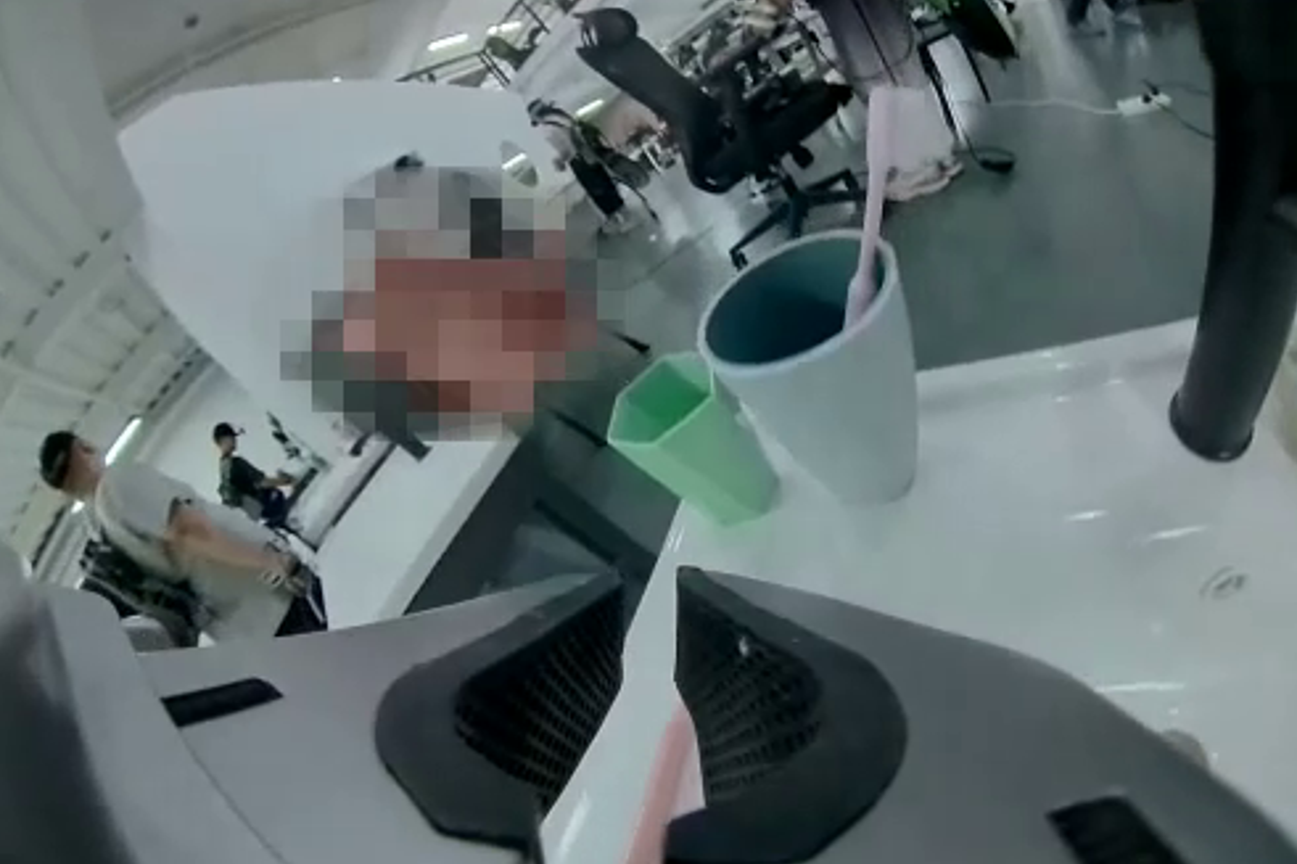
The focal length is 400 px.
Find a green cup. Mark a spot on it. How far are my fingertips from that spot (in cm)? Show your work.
Where the fingertips would meet: at (625, 569), depth ≈ 10.7 cm
Green cup: at (685, 432), depth ≈ 18.6 cm
Forward = object depth − fingertip depth = 18.6 − 10.7 = 7.9 cm
Right of the fingertips ≈ 2.4 cm
Down from the fingertips ≈ -2.9 cm
Distance = √(forward² + right² + down²) = √(7.9² + 2.4² + (-2.9)²) = 8.8 cm
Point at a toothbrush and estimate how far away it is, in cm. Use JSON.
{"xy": [878, 141], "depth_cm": 10.6}
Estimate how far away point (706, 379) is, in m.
0.234
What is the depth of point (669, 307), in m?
1.810
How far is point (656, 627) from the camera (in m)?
0.216
